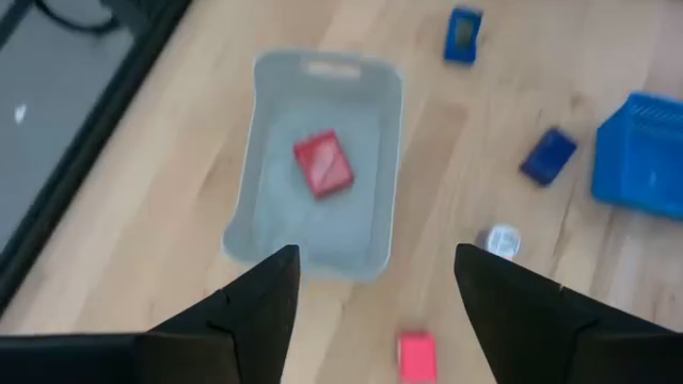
To grasp the small red plastic charger block at (318, 153), the gripper must open about 4.4 cm.
From where the picture was taken, the small red plastic charger block at (318, 153) is about 35.0 cm away.
